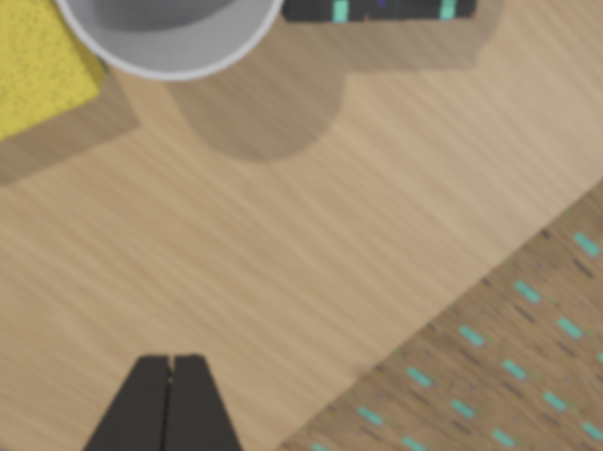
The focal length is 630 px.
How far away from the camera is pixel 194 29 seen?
0.999 ft

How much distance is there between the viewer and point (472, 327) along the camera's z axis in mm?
1678

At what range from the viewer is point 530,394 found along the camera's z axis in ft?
5.99

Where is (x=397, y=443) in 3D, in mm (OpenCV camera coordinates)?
(251, 590, 1855)

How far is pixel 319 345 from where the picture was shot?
455mm

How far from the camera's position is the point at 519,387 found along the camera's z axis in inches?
71.11

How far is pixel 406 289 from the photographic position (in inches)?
17.36

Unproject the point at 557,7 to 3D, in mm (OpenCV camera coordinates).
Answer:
(138, -120, 356)

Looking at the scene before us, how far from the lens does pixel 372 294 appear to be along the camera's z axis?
0.44 m

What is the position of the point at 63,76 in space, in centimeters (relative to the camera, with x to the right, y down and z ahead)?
(-11.7, -7.3, 29.2)

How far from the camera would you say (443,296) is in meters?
0.45

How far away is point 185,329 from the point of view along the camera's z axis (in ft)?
1.42
